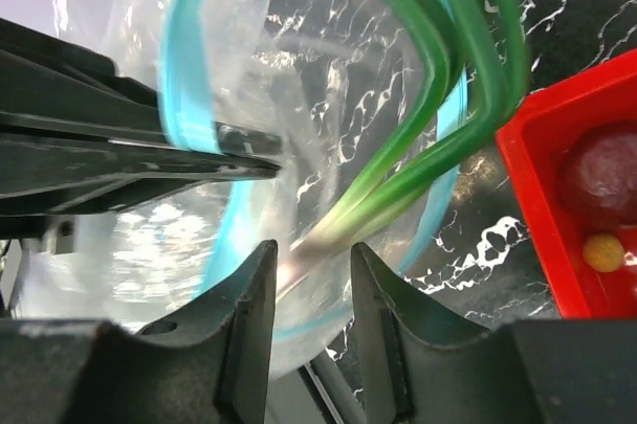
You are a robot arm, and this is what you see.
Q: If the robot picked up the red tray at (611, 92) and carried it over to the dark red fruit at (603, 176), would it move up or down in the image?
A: down
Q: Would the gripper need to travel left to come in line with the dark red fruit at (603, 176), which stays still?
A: no
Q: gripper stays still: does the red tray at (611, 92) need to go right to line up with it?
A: no
